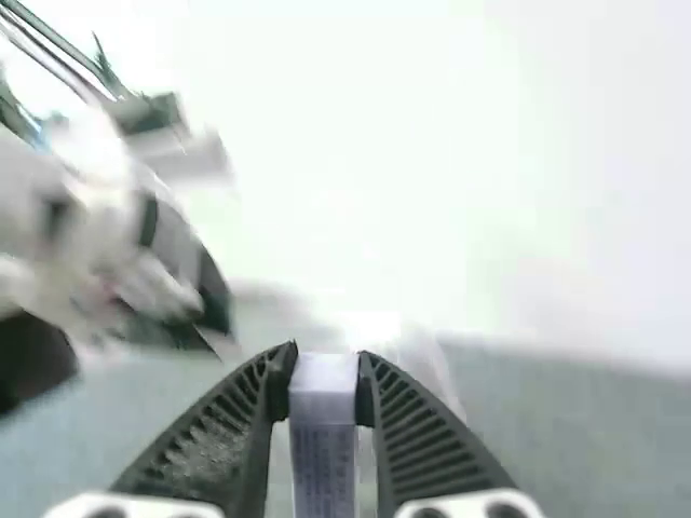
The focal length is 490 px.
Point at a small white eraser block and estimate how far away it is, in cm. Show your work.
Pixel: (323, 416)
Edges: (289, 435), (357, 435)
Size in the image = 357 - 289 = 68 px
Real size ≈ 1.7 cm
Distance = focal length * real size / size in the image = 490 * 1.7 / 68 = 12.2 cm
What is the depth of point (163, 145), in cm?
72.7
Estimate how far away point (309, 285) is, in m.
0.700
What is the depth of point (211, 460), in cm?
8.5
